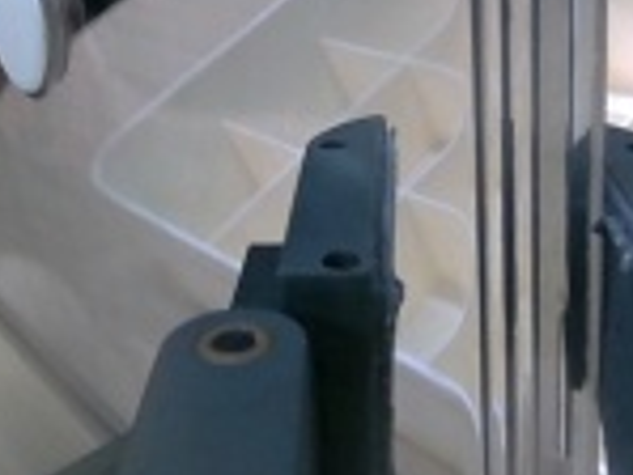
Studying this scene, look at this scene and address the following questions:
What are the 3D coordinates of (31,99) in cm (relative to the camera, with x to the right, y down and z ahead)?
(-7.5, -3.7, 25.1)

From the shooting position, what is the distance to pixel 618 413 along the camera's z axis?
0.084 m

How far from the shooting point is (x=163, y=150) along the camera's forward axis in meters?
0.207

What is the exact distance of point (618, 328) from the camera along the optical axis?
81mm

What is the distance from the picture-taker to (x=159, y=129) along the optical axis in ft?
0.677

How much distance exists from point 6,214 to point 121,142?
3.08 inches

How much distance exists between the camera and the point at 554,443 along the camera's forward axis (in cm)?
8.8

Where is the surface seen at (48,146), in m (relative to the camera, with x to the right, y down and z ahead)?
(-0.070, -0.025, 0.251)

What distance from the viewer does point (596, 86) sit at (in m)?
0.075

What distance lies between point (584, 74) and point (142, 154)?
0.153 m

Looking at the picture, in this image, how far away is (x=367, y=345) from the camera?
0.079 metres

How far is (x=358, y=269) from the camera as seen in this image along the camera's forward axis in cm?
7.8

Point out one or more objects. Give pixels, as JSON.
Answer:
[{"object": "knob", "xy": [19, 10]}]

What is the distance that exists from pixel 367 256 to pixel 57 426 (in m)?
0.343
